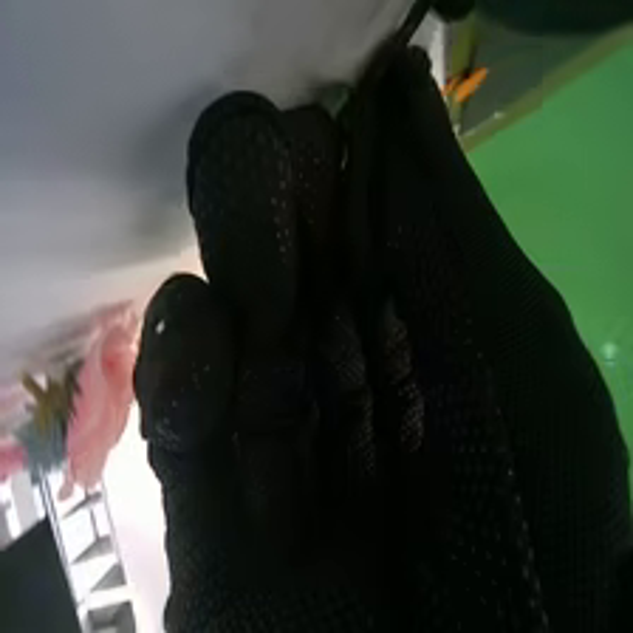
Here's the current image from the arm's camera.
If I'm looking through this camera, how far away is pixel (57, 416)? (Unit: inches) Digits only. 5.9
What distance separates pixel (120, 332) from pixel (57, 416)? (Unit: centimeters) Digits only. 4.5
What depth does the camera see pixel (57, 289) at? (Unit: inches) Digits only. 3.7
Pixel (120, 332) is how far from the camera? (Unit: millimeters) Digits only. 137
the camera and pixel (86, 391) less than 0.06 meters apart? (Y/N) N
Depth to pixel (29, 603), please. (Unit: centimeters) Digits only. 62.0
